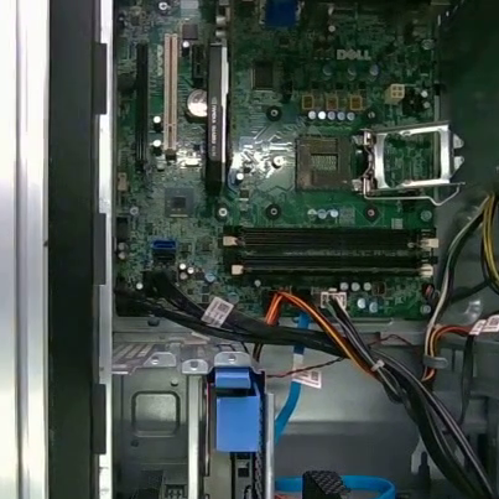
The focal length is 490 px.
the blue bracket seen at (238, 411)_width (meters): 0.021
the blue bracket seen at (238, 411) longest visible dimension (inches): 1.6
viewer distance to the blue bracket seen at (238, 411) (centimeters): 23.3
